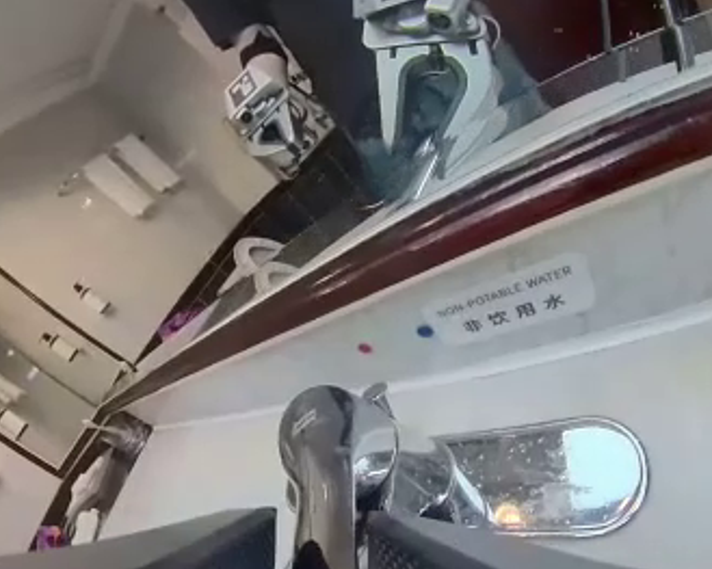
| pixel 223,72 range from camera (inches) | 57 |
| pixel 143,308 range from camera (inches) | 51 |
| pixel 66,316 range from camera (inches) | 40 |
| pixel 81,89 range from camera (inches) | 52 |
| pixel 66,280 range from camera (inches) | 42 |
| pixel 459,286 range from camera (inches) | 7 |
